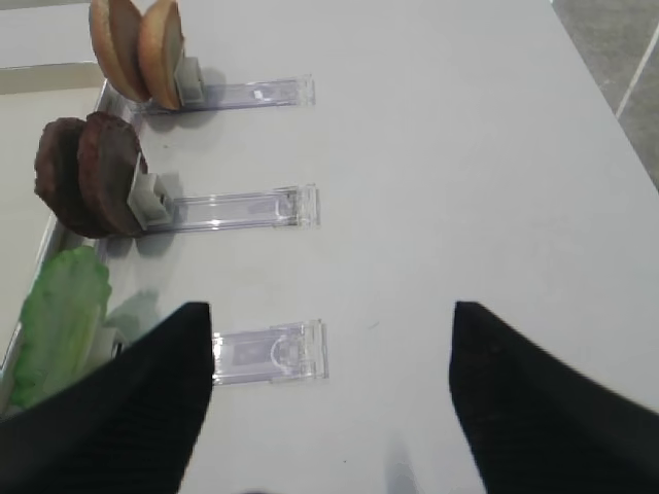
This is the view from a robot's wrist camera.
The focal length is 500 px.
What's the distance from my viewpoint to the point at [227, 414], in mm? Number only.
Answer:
297
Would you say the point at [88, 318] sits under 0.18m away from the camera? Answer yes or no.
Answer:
No
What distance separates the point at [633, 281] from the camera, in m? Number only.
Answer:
0.353
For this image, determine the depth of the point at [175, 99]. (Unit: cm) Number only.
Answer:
42.5
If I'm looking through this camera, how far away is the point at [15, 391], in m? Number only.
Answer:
0.236
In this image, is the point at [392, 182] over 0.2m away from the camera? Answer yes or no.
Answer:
Yes
